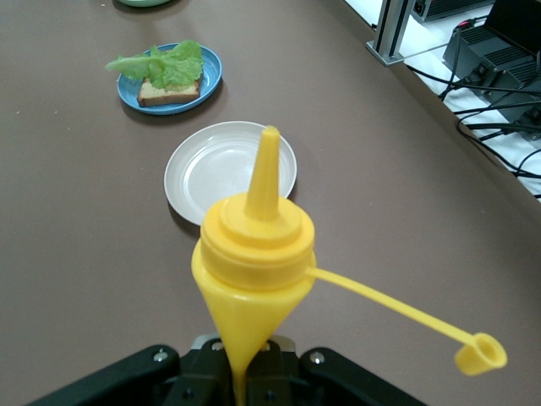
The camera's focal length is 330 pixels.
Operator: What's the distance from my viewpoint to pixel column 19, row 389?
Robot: Roughly 374 mm.
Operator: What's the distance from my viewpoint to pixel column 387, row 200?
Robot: Roughly 476 mm.
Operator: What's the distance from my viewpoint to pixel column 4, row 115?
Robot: Roughly 622 mm.
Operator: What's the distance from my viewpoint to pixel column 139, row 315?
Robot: Roughly 409 mm.
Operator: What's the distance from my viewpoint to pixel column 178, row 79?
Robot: Roughly 593 mm.
